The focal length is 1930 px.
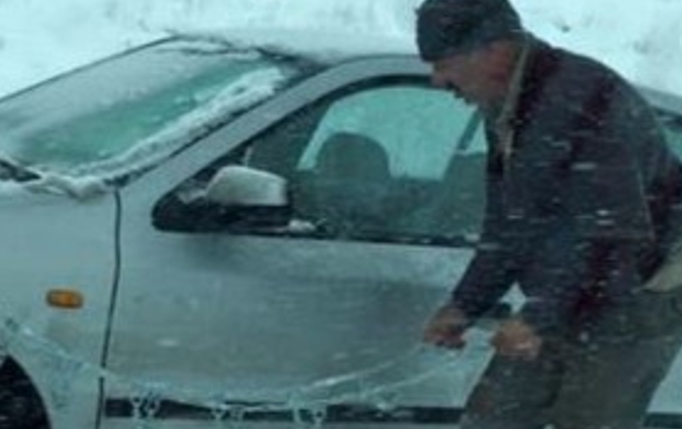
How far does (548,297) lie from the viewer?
4.67 m

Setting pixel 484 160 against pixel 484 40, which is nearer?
pixel 484 40

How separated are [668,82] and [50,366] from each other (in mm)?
12434

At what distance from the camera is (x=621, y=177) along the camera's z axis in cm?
463

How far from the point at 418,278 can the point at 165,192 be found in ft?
2.49

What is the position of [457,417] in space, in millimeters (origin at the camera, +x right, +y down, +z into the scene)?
(322, 563, 5323)

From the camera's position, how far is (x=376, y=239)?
5.28m

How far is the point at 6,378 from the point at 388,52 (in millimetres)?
1471

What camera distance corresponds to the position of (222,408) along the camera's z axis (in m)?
5.02

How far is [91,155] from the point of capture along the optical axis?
17.2 ft

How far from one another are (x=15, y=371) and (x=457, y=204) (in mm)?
1368

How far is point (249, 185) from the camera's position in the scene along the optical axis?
4910 mm

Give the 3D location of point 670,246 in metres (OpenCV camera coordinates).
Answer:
(0.83, 0.08, 4.86)

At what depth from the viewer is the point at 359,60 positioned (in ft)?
17.8

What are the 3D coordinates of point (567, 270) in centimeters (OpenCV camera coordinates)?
(55, 14, 464)

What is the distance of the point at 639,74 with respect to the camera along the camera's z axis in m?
16.4

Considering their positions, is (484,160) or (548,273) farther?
(484,160)

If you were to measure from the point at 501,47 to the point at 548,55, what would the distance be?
0.44 feet

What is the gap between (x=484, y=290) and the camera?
4.86 meters

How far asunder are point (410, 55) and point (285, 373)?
1.01m
